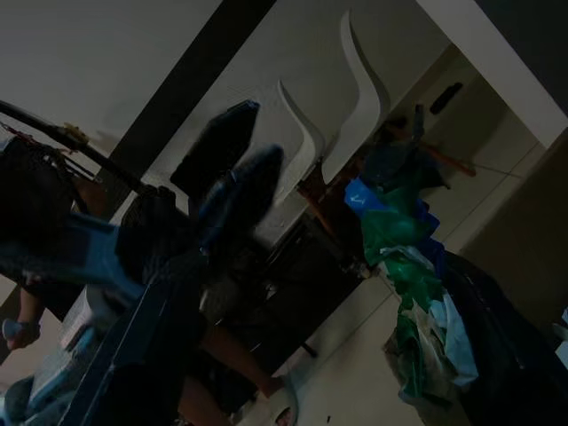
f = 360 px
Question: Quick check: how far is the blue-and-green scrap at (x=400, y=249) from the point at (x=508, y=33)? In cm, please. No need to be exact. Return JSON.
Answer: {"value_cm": 87}

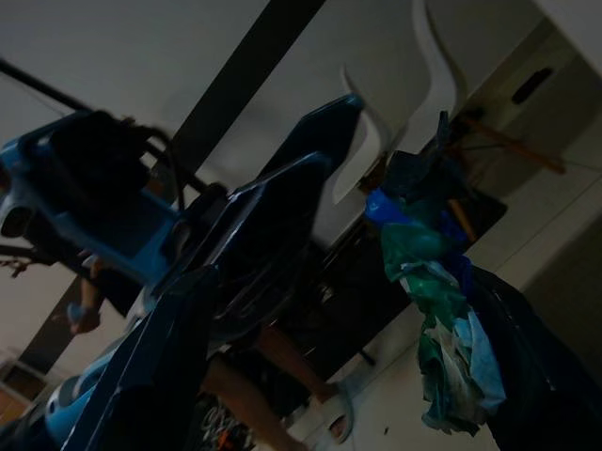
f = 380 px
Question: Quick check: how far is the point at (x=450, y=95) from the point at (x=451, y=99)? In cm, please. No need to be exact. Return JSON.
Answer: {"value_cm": 1}

